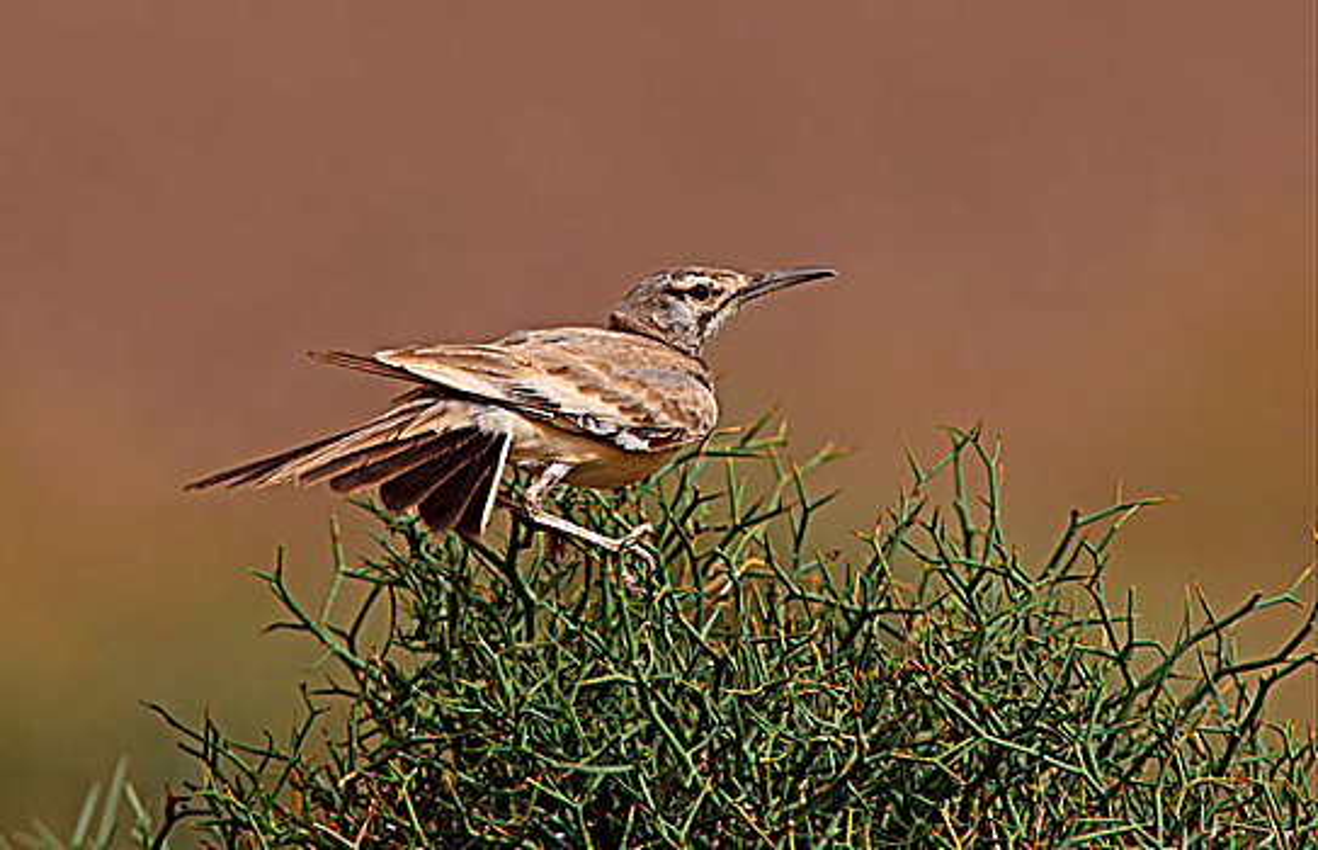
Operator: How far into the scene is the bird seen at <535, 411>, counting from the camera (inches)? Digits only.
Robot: 33.8
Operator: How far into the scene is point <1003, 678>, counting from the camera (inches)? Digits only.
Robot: 26.8
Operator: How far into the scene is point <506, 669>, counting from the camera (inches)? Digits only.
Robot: 26.9
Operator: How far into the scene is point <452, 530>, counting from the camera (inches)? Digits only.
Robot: 28.3
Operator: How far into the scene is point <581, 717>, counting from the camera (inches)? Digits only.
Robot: 26.7
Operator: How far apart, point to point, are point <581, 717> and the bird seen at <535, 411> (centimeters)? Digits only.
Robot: 19.5
